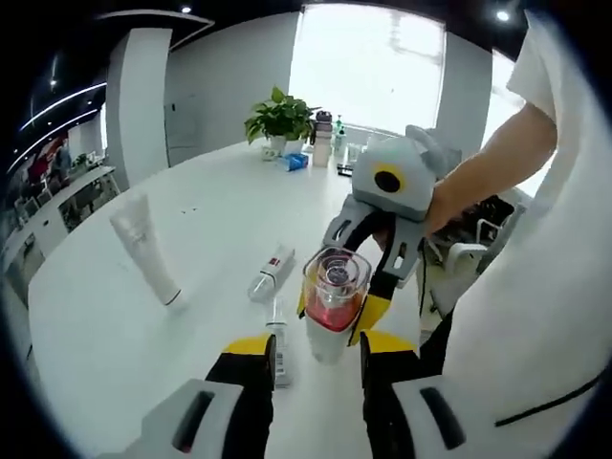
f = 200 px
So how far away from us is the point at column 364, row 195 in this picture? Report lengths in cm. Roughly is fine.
That's 19 cm.

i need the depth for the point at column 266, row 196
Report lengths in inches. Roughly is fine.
The camera is 23 in from the point at column 266, row 196.

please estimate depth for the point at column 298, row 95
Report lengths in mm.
About 1929 mm.

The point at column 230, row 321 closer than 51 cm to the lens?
yes

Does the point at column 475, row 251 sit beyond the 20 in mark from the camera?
yes

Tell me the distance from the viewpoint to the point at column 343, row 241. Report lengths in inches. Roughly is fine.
About 7 in from the camera.

